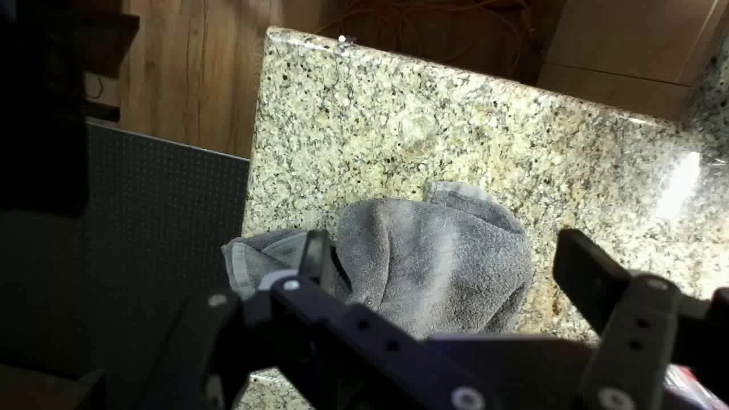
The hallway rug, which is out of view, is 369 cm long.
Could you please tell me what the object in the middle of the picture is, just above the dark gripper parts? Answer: A crumpled grey towel
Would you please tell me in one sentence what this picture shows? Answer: A crumpled grey cloth lies on a speckled stone countertop, with dark gripper parts in the foreground and a wooden floor visible beyond the counter's edge.
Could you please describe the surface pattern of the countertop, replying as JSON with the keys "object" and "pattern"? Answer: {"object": "countertop", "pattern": "speckled"}
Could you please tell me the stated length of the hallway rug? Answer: 369 cm
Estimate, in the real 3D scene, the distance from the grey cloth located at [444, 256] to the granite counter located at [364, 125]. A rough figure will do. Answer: That's roughly 21 cm.
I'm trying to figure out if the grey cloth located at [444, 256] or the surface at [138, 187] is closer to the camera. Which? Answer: I'd say the grey cloth located at [444, 256].
